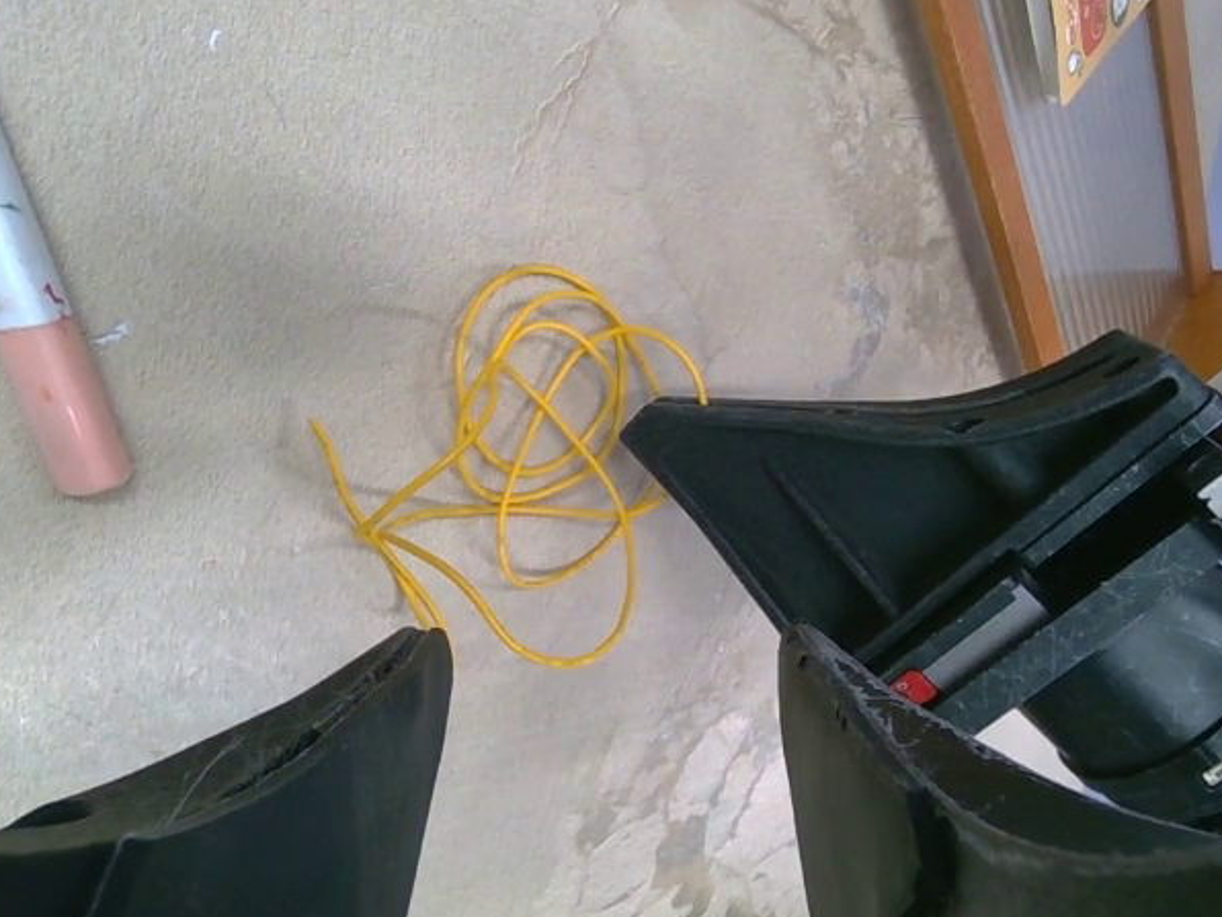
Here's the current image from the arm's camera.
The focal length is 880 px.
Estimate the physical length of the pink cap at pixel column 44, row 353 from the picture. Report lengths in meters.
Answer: 0.030
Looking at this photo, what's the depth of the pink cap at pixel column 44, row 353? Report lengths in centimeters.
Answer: 14.8
